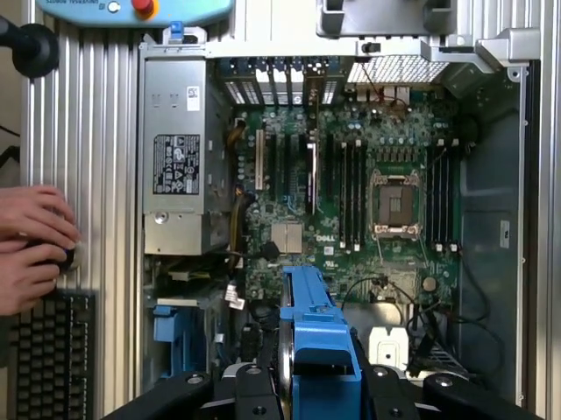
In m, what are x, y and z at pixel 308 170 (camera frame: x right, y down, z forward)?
(0.037, -0.056, 0.438)

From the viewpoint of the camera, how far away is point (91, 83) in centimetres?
55.2

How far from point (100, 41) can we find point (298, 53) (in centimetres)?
38.0

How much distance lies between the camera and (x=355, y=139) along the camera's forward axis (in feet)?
1.609

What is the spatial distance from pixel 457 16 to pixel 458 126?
0.173m

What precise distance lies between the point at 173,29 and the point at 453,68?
0.319 m

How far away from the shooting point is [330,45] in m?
0.353

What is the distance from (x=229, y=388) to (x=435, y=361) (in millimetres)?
434

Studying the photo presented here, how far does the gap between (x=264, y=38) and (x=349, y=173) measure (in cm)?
24.6

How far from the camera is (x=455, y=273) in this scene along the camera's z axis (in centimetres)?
49.6

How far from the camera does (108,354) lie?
549mm

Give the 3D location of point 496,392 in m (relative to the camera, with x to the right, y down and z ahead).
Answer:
(0.248, 0.204, 0.390)

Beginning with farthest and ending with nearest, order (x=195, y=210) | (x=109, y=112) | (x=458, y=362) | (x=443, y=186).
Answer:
(x=109, y=112) > (x=443, y=186) > (x=458, y=362) > (x=195, y=210)

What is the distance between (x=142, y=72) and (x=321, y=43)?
19.2 cm

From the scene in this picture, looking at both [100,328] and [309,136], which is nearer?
[309,136]

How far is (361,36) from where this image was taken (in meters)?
0.518

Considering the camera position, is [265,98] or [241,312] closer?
[265,98]

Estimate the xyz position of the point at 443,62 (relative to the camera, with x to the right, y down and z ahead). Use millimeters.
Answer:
(176, -163, 366)

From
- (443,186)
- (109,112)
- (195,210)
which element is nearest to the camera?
(195,210)

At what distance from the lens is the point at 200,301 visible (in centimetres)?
39.6

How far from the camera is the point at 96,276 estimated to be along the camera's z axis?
0.551 metres

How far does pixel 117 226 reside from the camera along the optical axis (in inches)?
21.62
